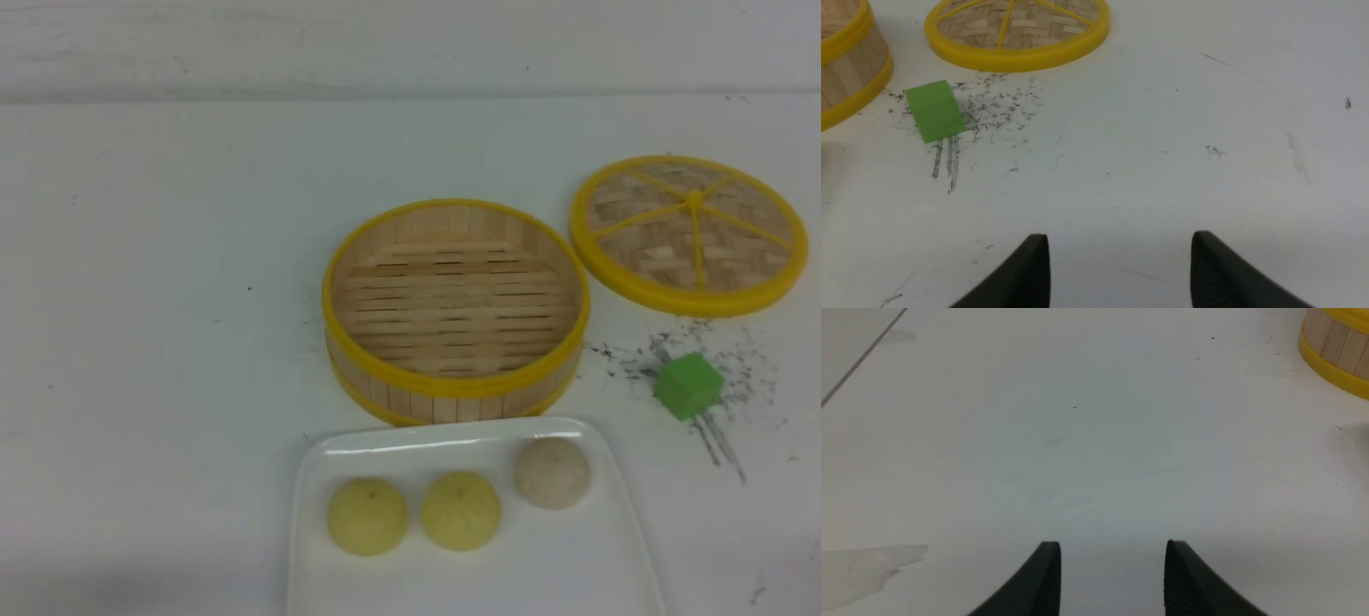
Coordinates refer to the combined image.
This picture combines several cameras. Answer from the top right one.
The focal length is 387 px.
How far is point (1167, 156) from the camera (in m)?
0.31
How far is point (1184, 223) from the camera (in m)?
0.26
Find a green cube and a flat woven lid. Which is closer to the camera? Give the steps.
Green cube: pixel (934, 110), depth ≈ 31.5 cm
Flat woven lid: pixel (1018, 30), depth ≈ 42.2 cm
Depths: 31.5 < 42.2
Closer: green cube
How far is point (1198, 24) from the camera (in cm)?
48.8
